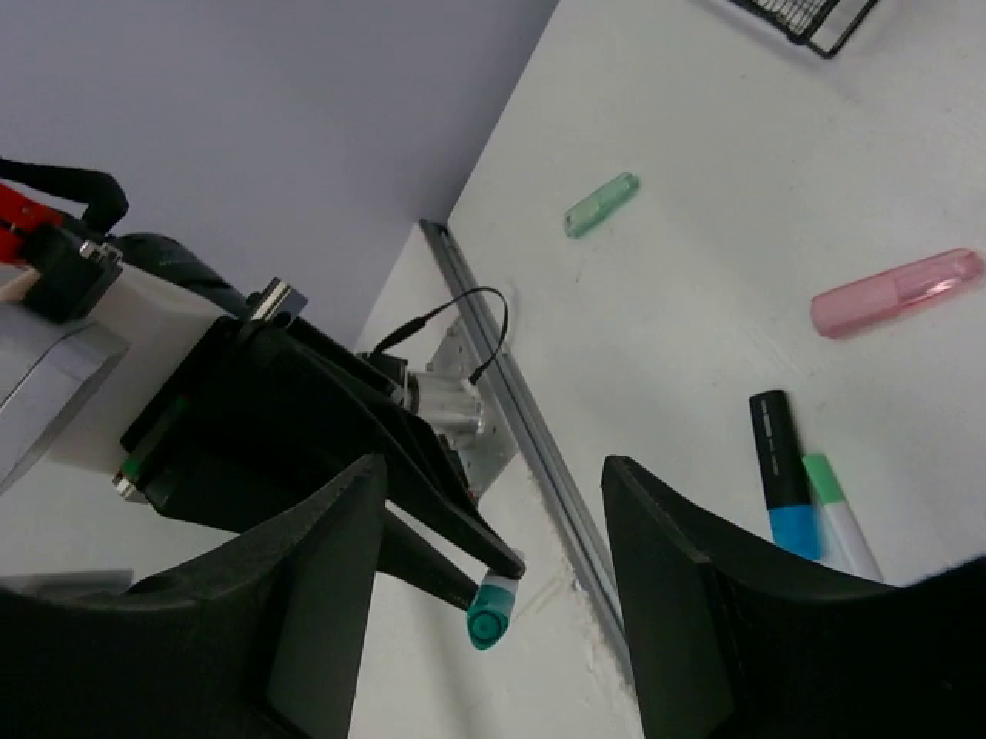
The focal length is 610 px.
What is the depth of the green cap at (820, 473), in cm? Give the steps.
Actual size ≈ 2.9 cm
Edge pixels: (812, 454), (833, 502)
Size in pixels = sqrt((833 - 812)^2 + (502 - 454)^2) = 52 px
Distance from the camera = focal length * actual size / size in pixels = 610 * 2.9 / 52 = 34.0 cm
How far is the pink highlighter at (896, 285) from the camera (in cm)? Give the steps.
Actual size ≈ 2.3 cm
Edge pixels: (891, 270), (905, 310)
Size in pixels = sqrt((905 - 891)^2 + (310 - 270)^2) = 42 px
Distance from the camera = focal length * actual size / size in pixels = 610 * 2.3 / 42 = 33.4 cm
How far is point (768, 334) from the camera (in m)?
0.397
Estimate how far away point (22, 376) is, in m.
0.124
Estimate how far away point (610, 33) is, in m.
0.555
